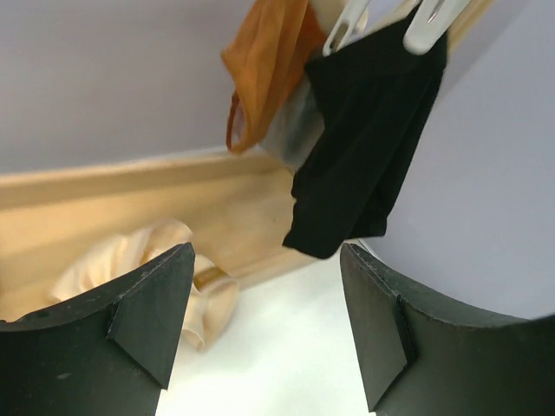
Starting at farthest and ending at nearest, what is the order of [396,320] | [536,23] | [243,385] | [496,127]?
[496,127]
[536,23]
[243,385]
[396,320]

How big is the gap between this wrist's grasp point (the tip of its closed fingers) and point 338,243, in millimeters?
188

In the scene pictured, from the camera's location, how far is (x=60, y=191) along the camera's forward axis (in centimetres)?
45.4

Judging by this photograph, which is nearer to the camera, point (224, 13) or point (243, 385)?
point (243, 385)

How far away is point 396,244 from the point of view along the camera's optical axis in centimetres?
69.6

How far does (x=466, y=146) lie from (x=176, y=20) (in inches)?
19.20

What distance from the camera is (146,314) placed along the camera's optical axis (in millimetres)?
100

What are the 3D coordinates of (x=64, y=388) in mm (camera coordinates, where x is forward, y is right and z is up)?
(65, -41, -34)

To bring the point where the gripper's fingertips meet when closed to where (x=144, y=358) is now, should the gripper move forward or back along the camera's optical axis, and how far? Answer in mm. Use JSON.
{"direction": "back", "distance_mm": 51}

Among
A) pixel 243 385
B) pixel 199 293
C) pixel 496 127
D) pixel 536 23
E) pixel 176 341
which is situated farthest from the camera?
pixel 496 127

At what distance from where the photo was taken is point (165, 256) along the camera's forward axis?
0.124m

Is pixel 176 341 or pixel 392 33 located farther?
pixel 392 33

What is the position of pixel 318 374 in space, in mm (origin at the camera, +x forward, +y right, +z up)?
(469, 54, -225)

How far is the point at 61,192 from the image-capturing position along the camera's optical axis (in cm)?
45.6

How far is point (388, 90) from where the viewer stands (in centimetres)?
25.1

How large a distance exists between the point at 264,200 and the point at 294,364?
30.1cm

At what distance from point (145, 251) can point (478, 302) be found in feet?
1.876

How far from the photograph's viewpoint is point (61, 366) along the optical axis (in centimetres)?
6.1

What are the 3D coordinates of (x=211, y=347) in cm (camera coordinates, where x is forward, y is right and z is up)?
(43.2, -8.8, -17.3)

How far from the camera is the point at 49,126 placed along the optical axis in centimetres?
44.2

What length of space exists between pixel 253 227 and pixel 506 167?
1.382ft

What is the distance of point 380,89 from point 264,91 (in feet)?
0.360

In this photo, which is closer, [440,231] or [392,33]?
[392,33]

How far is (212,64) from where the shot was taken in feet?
1.740

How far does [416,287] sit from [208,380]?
0.380 meters

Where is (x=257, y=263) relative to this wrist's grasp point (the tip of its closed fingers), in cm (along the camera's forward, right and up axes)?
(33.9, -2.6, -5.7)

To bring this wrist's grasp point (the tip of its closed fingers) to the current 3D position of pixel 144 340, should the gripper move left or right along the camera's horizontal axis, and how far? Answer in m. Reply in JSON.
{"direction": "left", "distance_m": 0.034}
